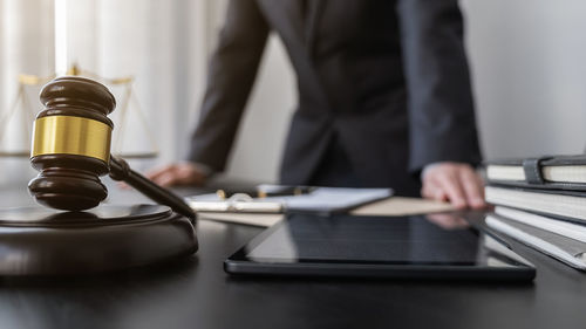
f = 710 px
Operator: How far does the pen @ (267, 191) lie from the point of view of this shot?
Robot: 90.4 cm.
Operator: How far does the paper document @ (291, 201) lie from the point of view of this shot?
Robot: 79.2 cm.
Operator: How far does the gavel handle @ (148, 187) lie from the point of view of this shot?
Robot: 51.7 cm.
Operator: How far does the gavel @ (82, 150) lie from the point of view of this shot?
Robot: 42.1 cm.
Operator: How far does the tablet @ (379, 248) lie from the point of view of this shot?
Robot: 45.8 cm.
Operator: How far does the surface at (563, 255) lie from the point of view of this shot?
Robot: 43.3 cm.
